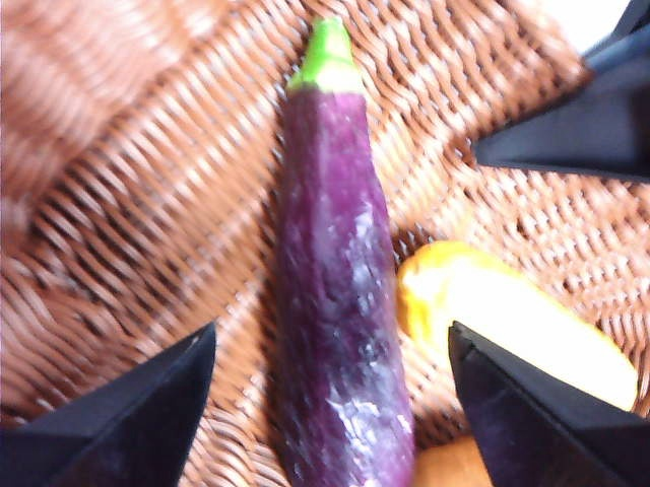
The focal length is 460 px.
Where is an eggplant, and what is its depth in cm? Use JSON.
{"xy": [340, 304], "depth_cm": 11.4}
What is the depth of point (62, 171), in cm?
12.8
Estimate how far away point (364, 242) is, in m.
0.118
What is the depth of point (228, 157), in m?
0.139
